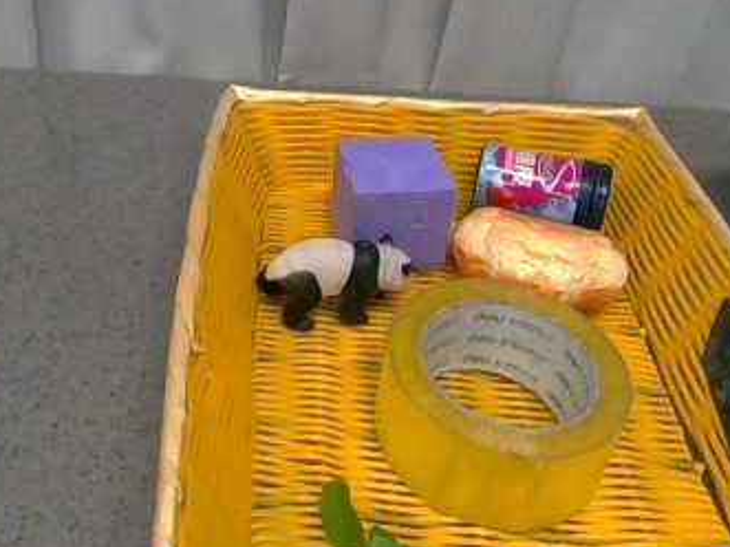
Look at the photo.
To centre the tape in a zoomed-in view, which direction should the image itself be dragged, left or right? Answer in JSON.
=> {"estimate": "left"}
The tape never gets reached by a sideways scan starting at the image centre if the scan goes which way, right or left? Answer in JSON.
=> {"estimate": "left"}
